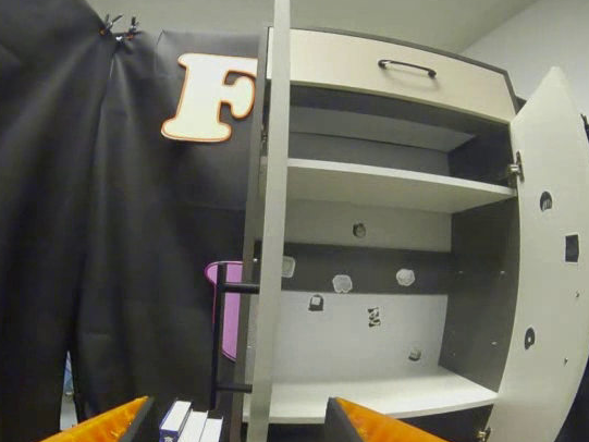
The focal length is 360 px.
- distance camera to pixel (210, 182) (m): 0.83
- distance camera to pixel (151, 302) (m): 0.77
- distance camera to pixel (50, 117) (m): 0.56
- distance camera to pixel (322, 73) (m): 0.55
